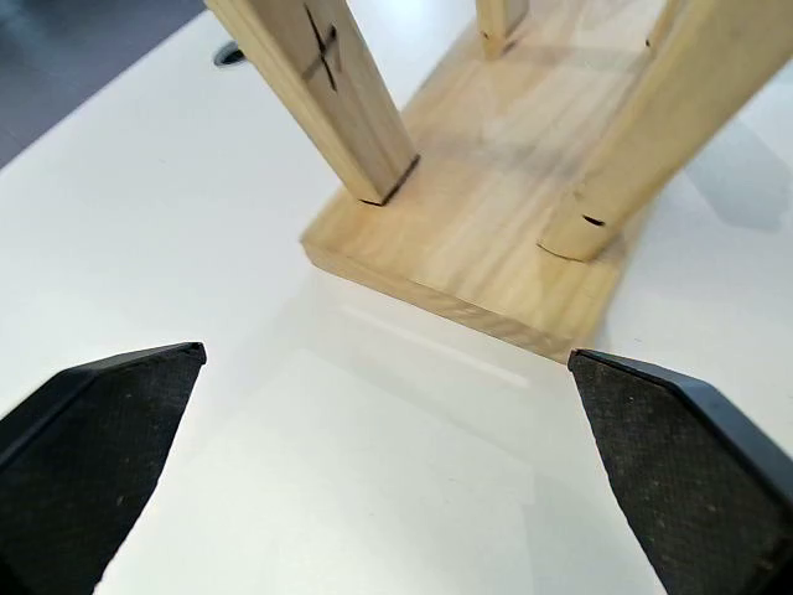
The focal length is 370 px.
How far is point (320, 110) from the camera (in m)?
0.146
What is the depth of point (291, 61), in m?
0.130
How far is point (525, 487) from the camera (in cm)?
13.4
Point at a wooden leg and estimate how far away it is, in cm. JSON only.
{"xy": [306, 46], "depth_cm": 13.2}
